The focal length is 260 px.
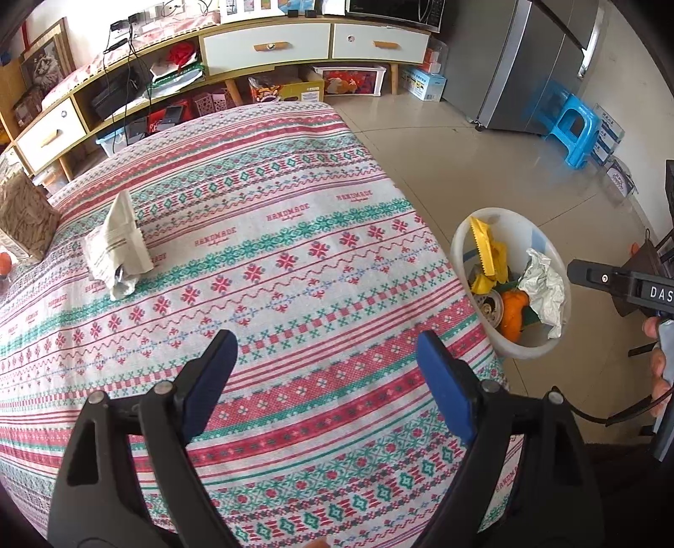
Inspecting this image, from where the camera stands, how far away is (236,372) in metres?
0.165

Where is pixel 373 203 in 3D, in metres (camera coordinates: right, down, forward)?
(0.048, -0.063, 0.254)

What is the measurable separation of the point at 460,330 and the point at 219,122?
393mm

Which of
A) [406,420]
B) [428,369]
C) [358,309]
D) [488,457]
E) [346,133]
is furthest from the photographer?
[346,133]

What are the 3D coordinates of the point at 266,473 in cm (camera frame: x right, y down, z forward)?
(-4.0, 13.9, 12.9)

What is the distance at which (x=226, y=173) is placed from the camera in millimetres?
260

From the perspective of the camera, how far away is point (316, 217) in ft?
0.765

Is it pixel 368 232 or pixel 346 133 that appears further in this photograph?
pixel 346 133

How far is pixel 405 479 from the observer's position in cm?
12.7

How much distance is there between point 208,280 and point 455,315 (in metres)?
0.209

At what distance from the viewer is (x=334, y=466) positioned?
134 millimetres

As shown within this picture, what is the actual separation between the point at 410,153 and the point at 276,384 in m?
0.874

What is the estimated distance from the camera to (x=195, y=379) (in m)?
0.073

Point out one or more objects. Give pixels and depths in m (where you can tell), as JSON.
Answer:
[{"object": "blue stool", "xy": [575, 130]}, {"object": "woven box", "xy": [25, 218]}, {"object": "folded beige paper packet", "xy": [120, 248], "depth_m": 0.171}, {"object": "patterned tablecloth", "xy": [273, 261], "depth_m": 0.209}, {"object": "grey fridge", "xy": [531, 63]}]

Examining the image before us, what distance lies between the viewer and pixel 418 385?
0.540 ft

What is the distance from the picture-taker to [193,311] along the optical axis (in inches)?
7.24

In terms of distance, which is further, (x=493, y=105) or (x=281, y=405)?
(x=493, y=105)

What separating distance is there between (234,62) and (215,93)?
19.5cm
